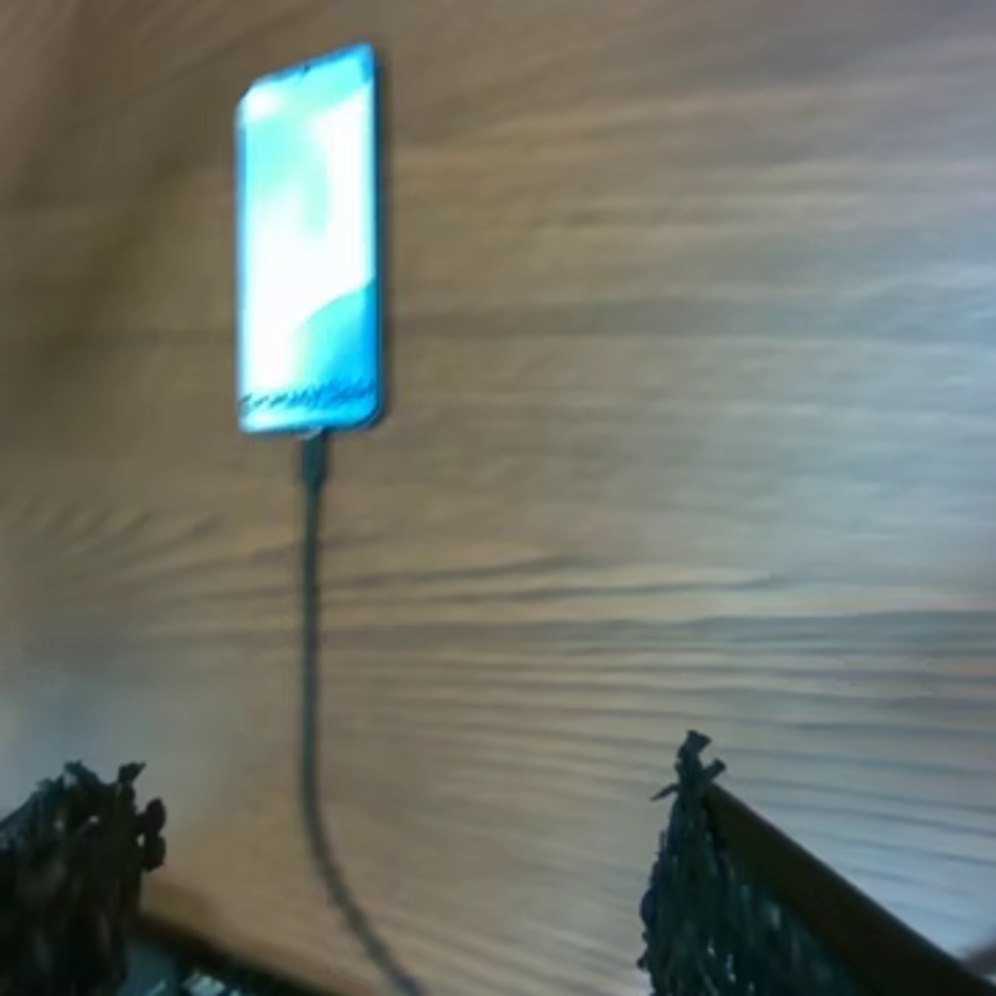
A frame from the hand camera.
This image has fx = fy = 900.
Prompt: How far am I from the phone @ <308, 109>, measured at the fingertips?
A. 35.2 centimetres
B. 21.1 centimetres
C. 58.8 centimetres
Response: A.

